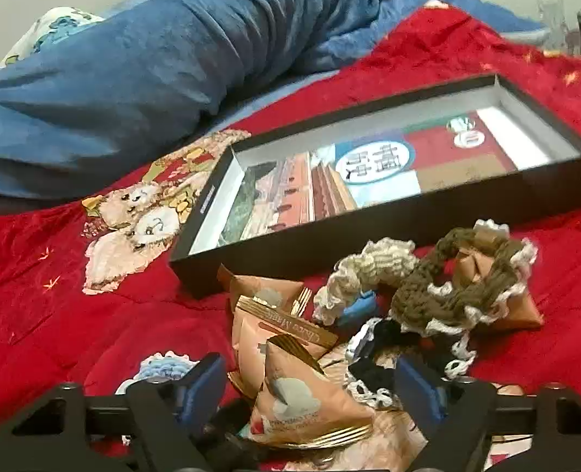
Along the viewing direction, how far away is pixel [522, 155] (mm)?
320 millimetres

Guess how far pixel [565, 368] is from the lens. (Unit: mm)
156 millimetres

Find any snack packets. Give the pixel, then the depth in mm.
[307, 398], 170 millimetres

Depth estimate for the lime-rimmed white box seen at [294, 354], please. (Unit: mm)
I don't see any lime-rimmed white box in this image.

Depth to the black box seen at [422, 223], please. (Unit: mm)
267 millimetres

